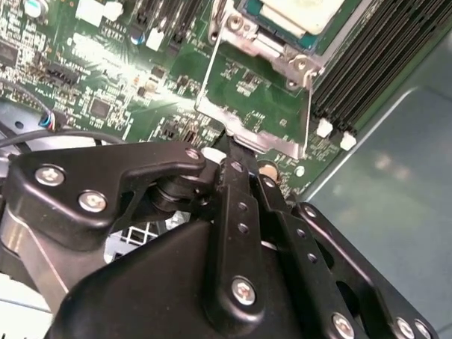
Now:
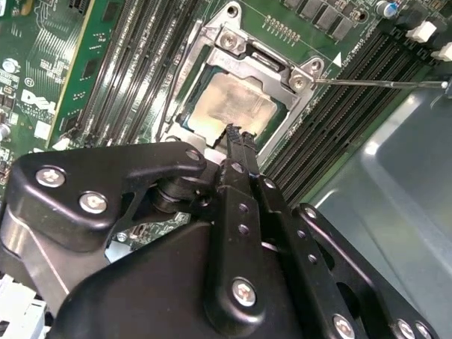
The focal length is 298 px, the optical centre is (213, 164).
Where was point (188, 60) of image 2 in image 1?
out of view
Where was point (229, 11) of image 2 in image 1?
out of view
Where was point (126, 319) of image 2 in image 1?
on the gripper
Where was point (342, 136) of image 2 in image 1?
[429, 17]
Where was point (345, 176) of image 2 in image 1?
[428, 70]
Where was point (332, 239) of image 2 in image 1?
on the gripper
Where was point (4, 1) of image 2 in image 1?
out of view
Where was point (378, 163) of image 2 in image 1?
out of view
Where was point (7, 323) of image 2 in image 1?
hidden
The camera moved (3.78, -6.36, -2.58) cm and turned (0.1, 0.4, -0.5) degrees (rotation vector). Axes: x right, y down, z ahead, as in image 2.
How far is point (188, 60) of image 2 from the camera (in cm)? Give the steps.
Match in image 1: out of view, so can't triangulate
Depth ≈ 16.3 cm
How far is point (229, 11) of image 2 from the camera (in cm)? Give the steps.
Match in image 1: out of view, so can't triangulate
Depth ≈ 15.2 cm
